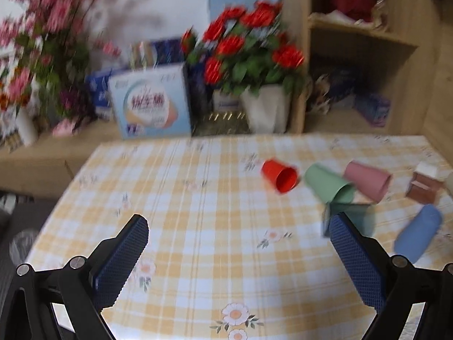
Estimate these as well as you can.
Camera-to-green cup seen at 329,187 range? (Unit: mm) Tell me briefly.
Estimated at 413 millimeters.
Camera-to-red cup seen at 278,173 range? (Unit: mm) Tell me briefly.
Estimated at 459 millimeters.
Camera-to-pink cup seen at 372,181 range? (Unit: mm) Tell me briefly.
Estimated at 421 millimeters.
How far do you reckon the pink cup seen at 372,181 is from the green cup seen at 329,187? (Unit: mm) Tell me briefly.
109 millimeters or so.
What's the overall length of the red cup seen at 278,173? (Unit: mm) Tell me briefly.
85 millimeters, roughly.
